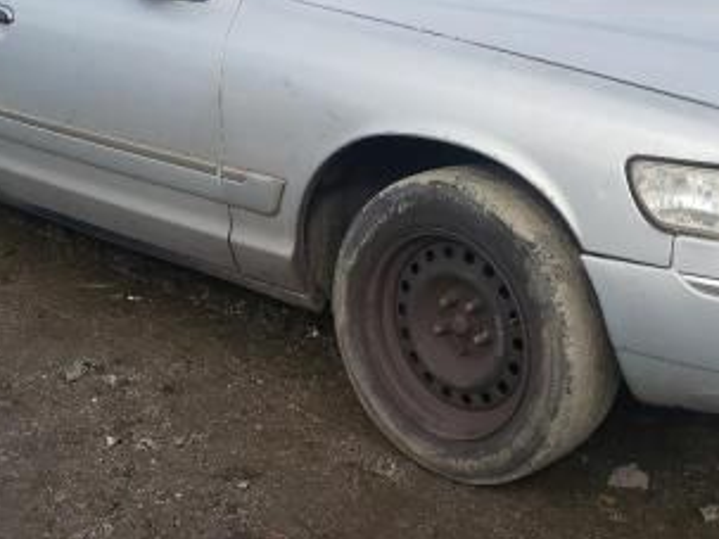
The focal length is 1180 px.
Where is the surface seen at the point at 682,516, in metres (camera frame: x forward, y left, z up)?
(2.66, -0.72, -0.55)

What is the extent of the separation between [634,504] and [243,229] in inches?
46.5

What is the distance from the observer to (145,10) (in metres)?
3.18

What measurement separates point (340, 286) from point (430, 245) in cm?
28

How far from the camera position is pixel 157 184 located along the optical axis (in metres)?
3.24

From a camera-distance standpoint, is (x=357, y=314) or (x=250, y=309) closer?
(x=357, y=314)

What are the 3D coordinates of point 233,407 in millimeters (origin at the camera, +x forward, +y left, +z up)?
(3221, 331, -362)

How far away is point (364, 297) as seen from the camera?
2.84 meters

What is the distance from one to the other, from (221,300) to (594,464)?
1519 millimetres

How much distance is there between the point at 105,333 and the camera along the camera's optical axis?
3.71 meters

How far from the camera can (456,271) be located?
2.65 metres

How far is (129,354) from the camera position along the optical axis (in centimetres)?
355

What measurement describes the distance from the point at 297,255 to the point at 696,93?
3.69ft

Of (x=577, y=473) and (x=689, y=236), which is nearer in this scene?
(x=689, y=236)

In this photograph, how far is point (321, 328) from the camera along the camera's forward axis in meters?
3.70

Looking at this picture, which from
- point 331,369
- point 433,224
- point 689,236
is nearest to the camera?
point 689,236

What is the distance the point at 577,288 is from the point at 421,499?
2.14 ft

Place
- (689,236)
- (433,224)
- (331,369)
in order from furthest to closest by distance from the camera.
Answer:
(331,369)
(433,224)
(689,236)

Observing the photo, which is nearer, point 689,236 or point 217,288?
point 689,236

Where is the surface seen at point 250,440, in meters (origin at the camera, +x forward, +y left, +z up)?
(3.05, 0.27, -0.43)

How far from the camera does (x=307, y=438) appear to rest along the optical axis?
120 inches

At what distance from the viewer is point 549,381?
2488 mm

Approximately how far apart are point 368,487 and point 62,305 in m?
1.57
